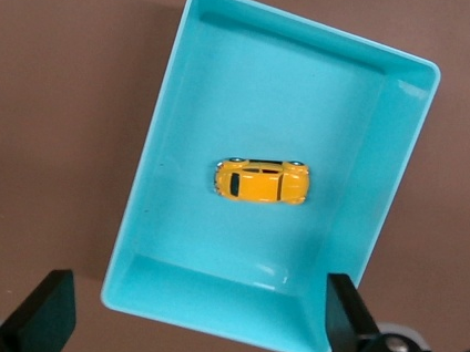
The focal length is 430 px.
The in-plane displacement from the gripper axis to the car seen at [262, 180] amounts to 0.046 meters right and 0.034 meters down.
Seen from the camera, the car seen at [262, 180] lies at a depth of 0.465 meters.
